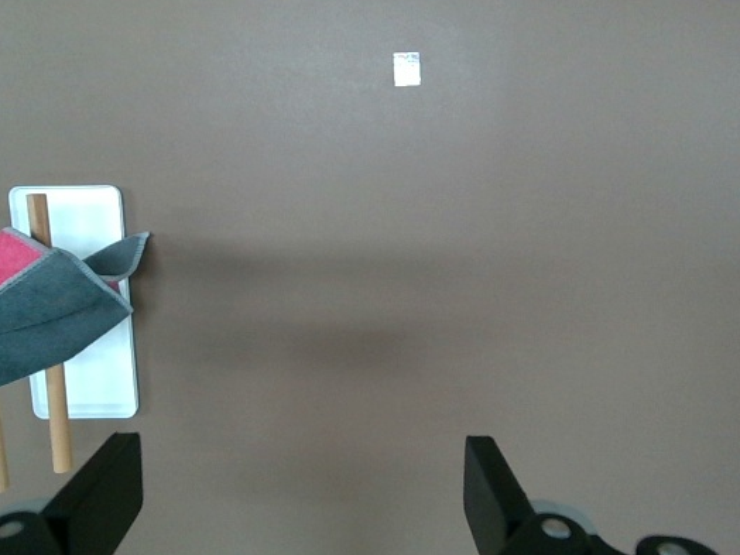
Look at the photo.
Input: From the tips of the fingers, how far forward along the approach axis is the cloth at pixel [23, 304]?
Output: 240 millimeters.
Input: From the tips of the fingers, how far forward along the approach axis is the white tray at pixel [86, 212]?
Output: 375 millimeters.
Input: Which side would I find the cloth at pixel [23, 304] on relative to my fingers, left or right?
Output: Left.
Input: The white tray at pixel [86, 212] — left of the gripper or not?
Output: Yes.
